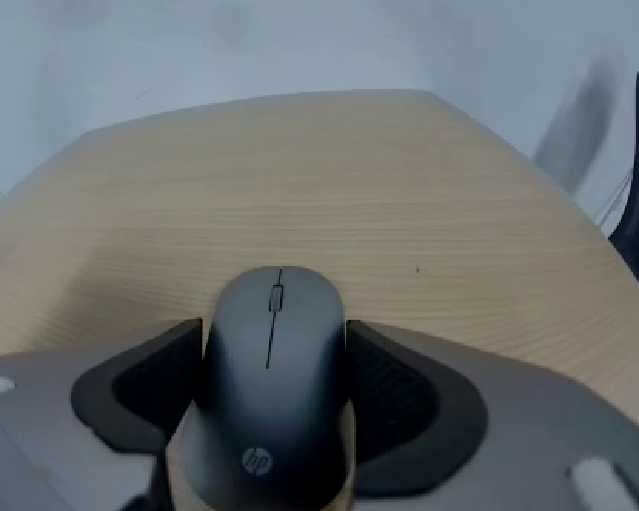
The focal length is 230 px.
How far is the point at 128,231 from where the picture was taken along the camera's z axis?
0.189 meters

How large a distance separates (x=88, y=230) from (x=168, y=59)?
46.0 centimetres

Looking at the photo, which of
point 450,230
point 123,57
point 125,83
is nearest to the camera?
point 450,230

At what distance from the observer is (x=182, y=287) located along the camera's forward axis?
158mm

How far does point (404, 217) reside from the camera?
207mm

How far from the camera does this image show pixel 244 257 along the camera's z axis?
6.98 inches

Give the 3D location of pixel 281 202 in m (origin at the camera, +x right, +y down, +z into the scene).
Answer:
(-0.037, -0.051, 0.218)

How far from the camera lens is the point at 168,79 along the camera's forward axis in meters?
0.381

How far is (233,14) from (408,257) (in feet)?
1.820

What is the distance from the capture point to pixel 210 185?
0.775 feet

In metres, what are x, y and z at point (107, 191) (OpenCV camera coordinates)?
(-0.292, -0.079, 0.233)

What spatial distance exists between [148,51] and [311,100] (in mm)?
415

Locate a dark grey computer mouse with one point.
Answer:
(271, 393)

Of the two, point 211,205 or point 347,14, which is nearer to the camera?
point 211,205

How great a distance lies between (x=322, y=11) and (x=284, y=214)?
1.524 feet

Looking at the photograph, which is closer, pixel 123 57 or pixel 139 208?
pixel 139 208

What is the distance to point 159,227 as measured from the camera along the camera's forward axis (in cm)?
19.4

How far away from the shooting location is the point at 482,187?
0.774 ft
